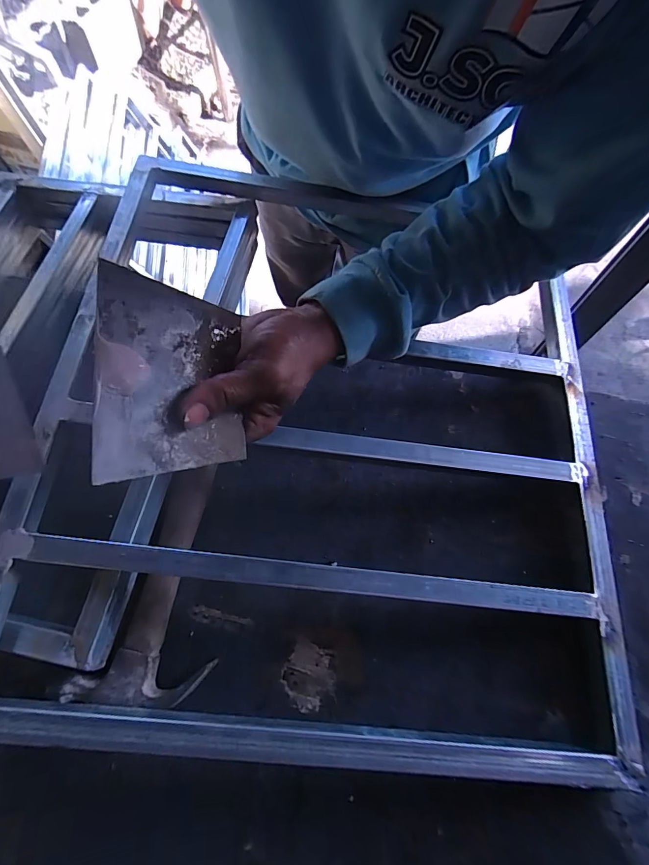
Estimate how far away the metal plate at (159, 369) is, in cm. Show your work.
Edge pixels: (101, 259), (101, 485)
Physical span ≈ 14.1 cm
Apparent span = 485 − 259 = 226 px
Focal length ≈ 390 px
Distance from the camera = focal length × physical span ÷ apparent span = 390 × 14.1 ÷ 226 = 24.3 cm
